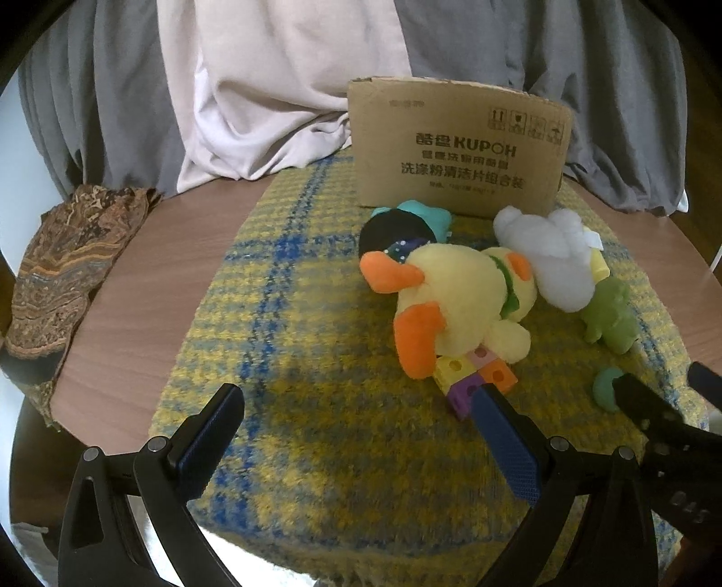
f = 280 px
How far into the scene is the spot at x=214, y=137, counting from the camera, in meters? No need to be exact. Roughly 0.36 m
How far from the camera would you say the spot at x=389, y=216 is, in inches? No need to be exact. Roughly 8 in
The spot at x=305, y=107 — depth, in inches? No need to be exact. Roughly 16 in
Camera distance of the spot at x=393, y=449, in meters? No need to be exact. Roughly 0.15 m
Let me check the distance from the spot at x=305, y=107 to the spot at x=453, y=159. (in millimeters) Roughly 337 mm
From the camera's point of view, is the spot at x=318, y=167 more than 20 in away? No
